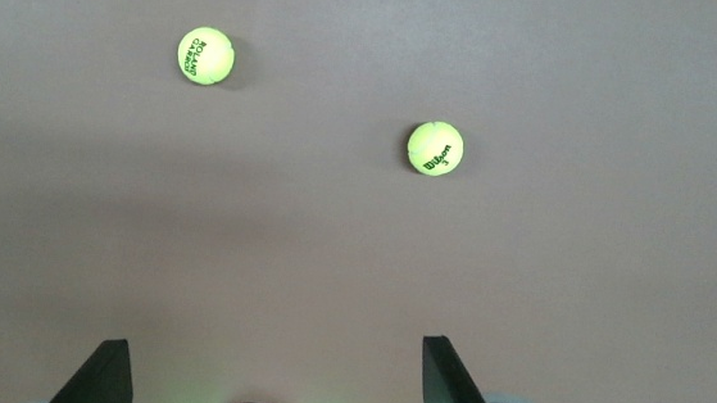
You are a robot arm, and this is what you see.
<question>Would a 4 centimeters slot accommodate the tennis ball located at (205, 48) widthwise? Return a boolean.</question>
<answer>False</answer>
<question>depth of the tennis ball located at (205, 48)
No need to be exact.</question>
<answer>59 centimeters.</answer>
